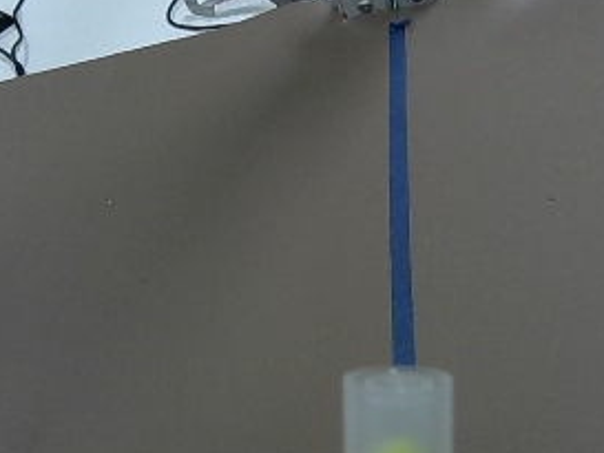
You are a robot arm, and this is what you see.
[request] Please identify which of the point at [503, 336] and the point at [118, 343] is nearest the camera.
[reply] point at [503, 336]
[request] Of the two, the point at [377, 60] and the point at [279, 392], which is closest to the camera?
[reply] point at [279, 392]
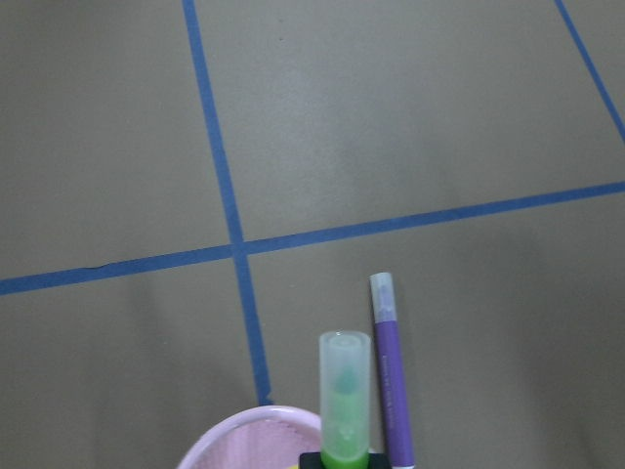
[request] Please identify which of the point at [175, 93] and the point at [228, 389] is nearest the camera.
[reply] point at [228, 389]
[request] Of the two, the point at [224, 283] and the point at [524, 61], which is closest to the camera?
[reply] point at [224, 283]
